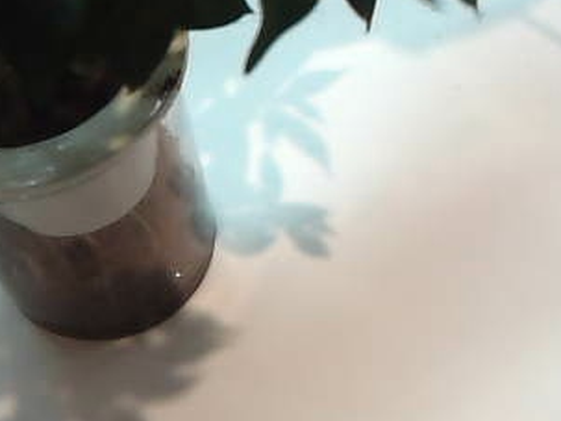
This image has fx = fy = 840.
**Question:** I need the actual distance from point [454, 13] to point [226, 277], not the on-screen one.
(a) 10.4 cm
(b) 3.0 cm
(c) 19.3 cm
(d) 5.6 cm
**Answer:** (c) 19.3 cm

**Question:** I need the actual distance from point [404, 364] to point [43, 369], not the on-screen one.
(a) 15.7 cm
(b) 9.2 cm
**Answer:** (a) 15.7 cm

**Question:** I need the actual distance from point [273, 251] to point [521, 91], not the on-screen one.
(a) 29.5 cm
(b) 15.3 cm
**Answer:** (b) 15.3 cm

